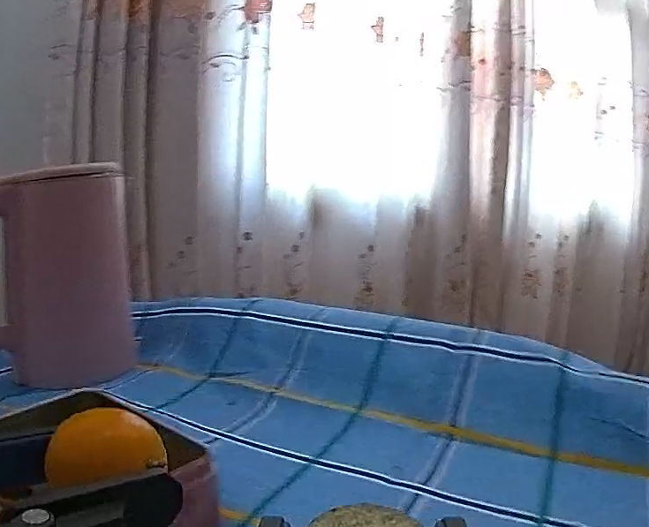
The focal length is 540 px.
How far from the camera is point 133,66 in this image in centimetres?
104.2

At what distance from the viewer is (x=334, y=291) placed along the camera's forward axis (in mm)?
1370

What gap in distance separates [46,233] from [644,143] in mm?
2185

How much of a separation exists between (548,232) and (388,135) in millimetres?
713

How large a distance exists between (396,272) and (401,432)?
1075 mm

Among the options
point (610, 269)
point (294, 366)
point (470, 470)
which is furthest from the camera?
point (610, 269)

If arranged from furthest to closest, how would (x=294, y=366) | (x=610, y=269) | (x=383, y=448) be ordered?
1. (x=610, y=269)
2. (x=294, y=366)
3. (x=383, y=448)

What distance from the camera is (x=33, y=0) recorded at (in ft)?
3.091

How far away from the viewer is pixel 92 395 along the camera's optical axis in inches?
13.72

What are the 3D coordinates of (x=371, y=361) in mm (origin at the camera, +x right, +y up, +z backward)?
(39, -82, -449)

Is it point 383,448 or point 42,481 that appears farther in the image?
point 383,448

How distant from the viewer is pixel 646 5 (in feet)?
5.996

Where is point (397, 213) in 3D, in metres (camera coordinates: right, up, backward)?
(0.192, 0.137, -1.436)

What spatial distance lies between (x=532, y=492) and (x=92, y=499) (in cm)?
27.6

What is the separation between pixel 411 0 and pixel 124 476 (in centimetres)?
146.4

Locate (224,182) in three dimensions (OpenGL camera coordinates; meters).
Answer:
(-0.220, 0.186, -1.190)

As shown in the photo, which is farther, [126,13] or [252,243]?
[252,243]

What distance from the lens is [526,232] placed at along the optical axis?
1.674 metres

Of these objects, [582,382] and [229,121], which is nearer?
[582,382]

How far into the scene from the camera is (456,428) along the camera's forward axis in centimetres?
37.8

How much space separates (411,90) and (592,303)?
112.9 centimetres

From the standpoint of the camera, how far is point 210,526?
0.849ft

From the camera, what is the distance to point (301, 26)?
3.995ft
